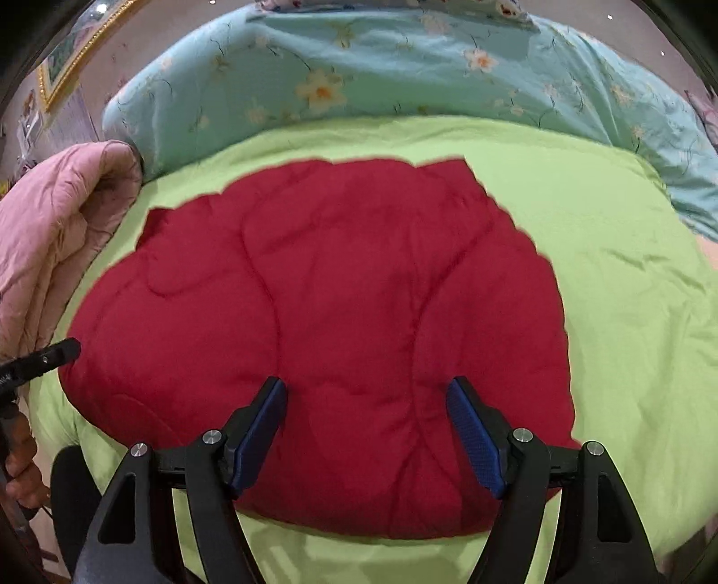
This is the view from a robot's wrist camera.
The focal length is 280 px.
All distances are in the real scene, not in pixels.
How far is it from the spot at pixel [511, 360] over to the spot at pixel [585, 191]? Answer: Approx. 39.3 centimeters.
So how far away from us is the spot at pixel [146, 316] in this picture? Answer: Approx. 15.3 centimeters.
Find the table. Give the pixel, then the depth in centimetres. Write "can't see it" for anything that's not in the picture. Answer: can't see it
